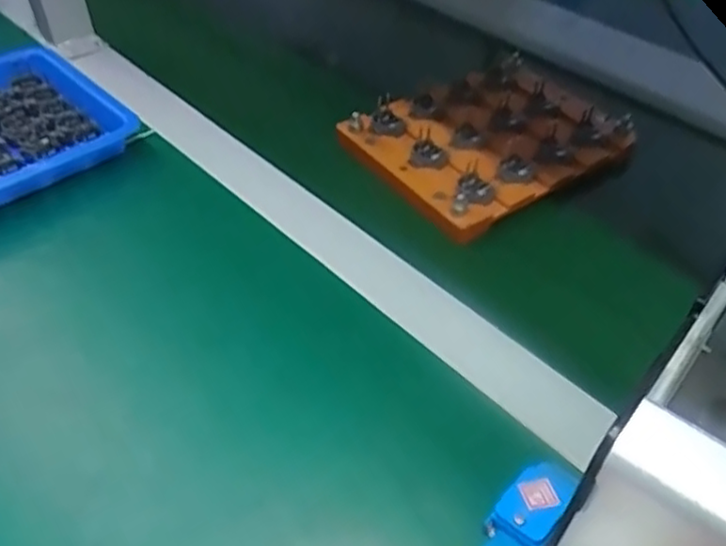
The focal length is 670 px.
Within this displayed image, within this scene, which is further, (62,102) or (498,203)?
(62,102)

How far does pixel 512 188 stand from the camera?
0.47 metres

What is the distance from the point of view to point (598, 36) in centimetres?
122.2

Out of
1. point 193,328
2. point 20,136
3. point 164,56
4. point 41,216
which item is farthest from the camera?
point 164,56

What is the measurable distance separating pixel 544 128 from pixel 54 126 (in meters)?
0.37

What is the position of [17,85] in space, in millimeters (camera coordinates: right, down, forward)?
(-281, -153, 548)

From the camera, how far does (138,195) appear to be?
44.9 cm

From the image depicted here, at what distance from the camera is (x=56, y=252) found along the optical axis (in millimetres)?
425

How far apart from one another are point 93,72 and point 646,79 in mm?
1008

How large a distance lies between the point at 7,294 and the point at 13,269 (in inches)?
0.89

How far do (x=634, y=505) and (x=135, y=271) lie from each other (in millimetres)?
306

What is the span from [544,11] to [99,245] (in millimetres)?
1010

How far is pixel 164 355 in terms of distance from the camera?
1.229ft

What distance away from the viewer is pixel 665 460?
169 millimetres

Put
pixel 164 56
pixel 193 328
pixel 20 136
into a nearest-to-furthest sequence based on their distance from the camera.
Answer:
pixel 193 328 → pixel 20 136 → pixel 164 56

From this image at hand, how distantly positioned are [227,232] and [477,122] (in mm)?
229

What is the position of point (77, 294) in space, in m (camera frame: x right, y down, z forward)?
(-0.168, 0.012, 0.396)

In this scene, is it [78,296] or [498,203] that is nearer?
[78,296]

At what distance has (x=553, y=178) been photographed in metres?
0.48

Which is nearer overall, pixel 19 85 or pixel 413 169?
pixel 413 169

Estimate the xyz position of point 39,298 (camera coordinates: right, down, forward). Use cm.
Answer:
(-18.9, 1.5, 39.4)

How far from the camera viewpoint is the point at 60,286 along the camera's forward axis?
0.40 meters

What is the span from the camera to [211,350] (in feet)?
1.26
